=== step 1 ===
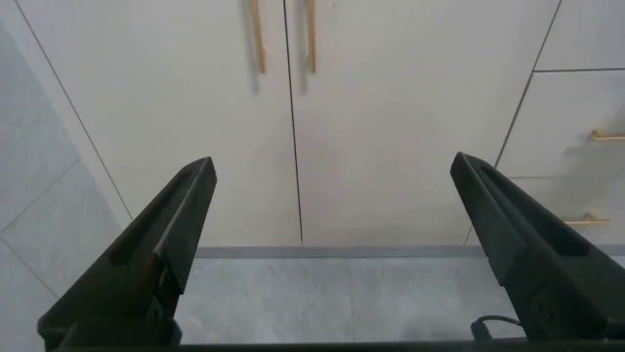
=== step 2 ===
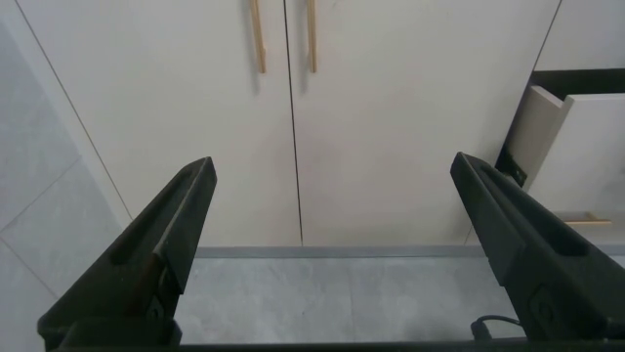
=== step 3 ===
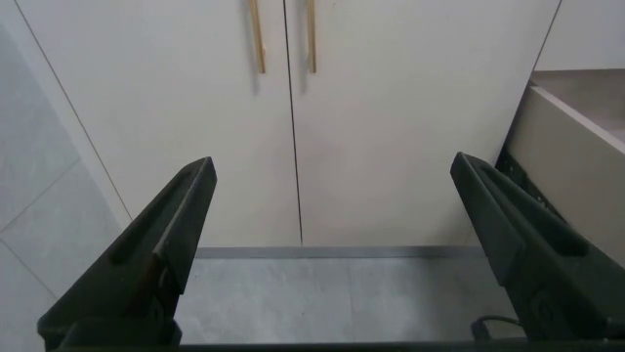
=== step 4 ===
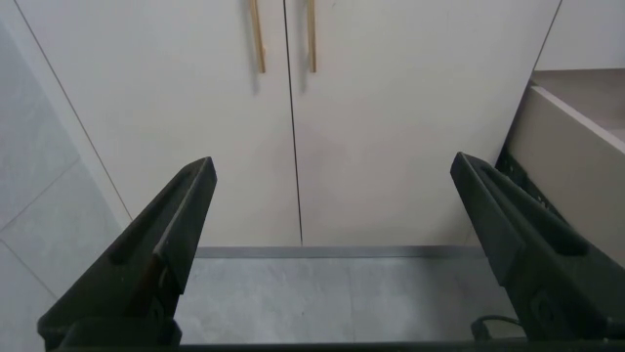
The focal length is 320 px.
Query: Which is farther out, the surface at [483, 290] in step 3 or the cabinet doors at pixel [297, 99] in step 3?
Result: surface at [483, 290] in step 3
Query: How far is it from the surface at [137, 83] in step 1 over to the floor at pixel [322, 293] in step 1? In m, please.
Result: 0.616
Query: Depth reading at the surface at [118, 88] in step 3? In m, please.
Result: 0.541
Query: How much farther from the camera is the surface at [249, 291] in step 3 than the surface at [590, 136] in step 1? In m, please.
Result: 0.225
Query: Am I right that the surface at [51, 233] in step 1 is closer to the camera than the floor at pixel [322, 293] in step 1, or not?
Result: yes
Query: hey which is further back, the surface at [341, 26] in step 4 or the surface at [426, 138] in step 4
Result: surface at [426, 138] in step 4
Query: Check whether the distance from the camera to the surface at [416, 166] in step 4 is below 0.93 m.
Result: yes
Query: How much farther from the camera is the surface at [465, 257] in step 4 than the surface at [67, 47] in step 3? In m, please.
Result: 0.375
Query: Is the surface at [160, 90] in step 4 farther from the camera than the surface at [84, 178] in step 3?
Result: no
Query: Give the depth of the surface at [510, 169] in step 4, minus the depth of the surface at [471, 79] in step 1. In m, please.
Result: 0.088
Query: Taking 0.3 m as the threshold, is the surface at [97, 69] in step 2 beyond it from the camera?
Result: yes
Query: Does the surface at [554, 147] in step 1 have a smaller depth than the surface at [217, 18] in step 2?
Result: no
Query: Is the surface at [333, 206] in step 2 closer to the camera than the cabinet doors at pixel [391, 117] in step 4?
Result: no
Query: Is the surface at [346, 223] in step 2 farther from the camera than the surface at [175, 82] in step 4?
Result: yes
